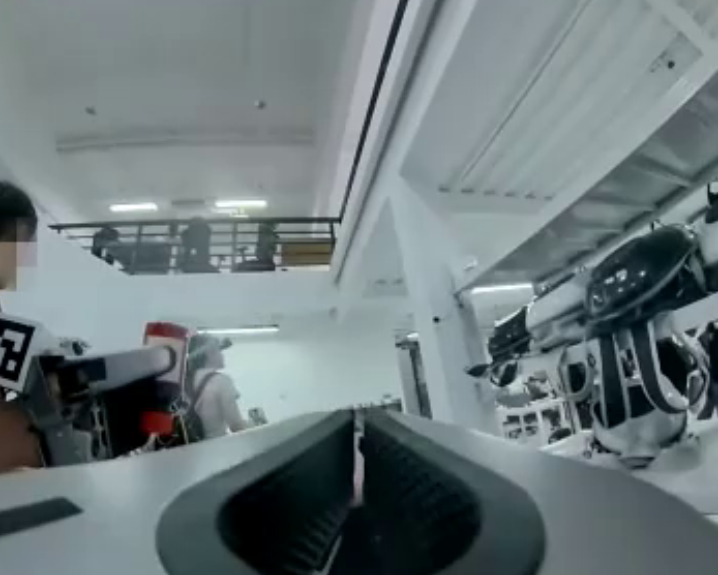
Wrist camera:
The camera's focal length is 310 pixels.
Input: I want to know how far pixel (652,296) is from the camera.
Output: 1.8 feet.
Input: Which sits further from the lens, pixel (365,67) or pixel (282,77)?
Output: Pixel (282,77).
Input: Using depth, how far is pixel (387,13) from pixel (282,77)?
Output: 6.8 feet.
